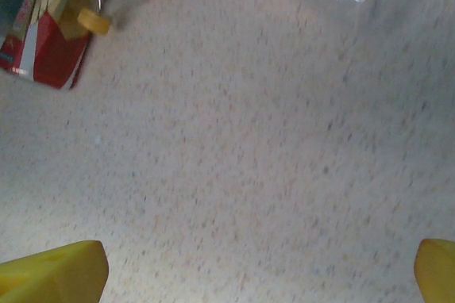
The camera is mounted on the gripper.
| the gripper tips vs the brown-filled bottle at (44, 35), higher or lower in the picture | lower |
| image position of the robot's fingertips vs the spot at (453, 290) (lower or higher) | higher |
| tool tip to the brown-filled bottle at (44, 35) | 36 cm |
